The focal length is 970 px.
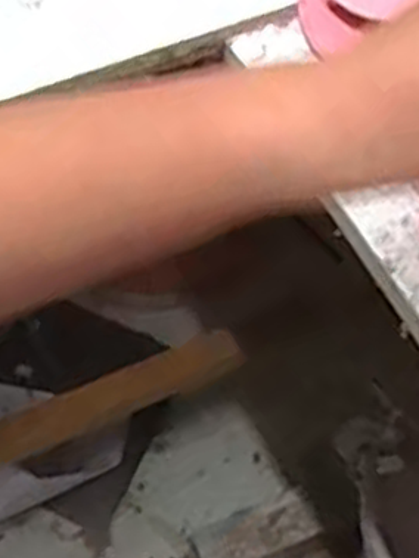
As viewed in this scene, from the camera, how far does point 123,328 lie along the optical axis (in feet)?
4.044

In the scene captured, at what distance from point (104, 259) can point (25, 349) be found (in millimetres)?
910

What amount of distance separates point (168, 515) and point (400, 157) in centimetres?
90.1

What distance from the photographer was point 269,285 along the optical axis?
114.4 cm

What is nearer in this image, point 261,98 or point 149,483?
point 261,98

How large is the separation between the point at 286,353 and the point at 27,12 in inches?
28.09

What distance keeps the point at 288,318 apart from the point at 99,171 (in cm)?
87.1

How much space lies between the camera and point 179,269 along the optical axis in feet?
3.919

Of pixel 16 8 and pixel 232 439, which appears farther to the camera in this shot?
pixel 232 439

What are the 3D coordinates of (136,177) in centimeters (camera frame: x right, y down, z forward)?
(-2.2, -3.0, 29.0)

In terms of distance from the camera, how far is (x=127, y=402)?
0.959m

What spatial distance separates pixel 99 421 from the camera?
0.958 meters

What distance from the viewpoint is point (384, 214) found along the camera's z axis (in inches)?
17.31

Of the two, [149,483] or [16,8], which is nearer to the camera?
[16,8]

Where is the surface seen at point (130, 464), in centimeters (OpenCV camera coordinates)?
(-9.3, 21.2, 115.4)

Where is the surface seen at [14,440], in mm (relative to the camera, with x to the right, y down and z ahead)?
(-185, 150, 928)

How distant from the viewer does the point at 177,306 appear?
1.234 m

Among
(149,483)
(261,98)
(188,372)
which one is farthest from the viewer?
(149,483)

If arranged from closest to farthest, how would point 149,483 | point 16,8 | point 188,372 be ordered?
point 16,8
point 188,372
point 149,483

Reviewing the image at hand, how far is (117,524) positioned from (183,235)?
2.809 ft

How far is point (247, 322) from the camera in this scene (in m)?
1.160

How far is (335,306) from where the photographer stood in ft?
3.719

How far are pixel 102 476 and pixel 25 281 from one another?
2.781 feet
